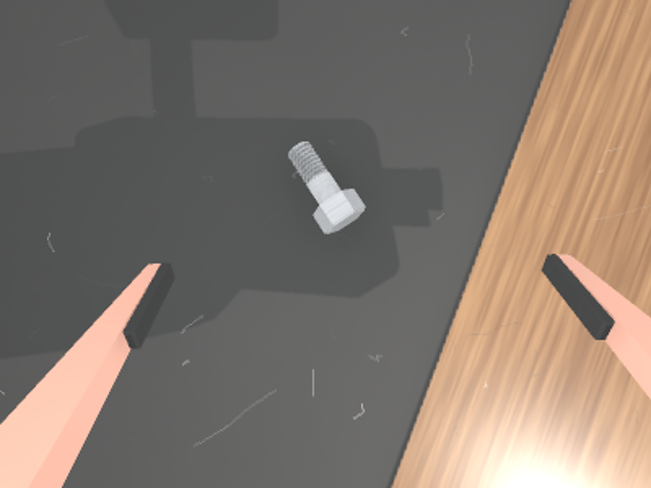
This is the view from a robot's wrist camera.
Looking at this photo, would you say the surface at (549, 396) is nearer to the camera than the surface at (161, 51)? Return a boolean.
true
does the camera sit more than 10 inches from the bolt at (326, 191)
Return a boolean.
false
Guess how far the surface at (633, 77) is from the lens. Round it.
That's 5 inches.
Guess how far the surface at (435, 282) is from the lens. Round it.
Maybe 6 inches.
